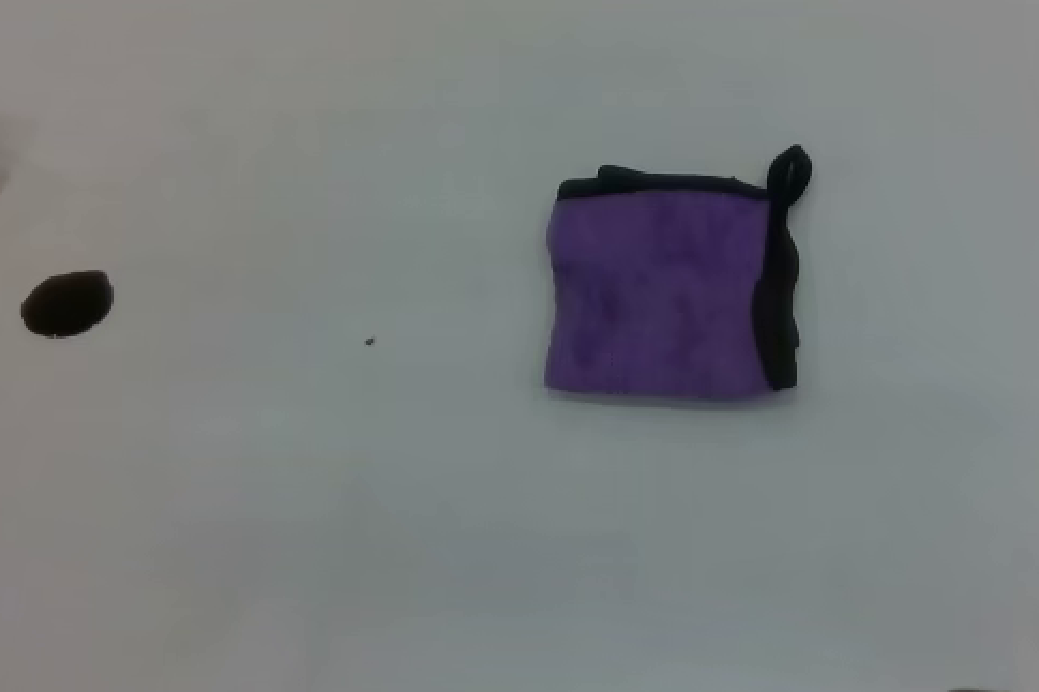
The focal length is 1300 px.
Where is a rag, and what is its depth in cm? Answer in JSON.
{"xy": [673, 290], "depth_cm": 58.2}
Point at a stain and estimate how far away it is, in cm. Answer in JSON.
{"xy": [65, 303], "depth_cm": 62.3}
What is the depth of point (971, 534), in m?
0.518
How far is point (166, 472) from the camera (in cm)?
56.8
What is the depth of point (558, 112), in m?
0.660
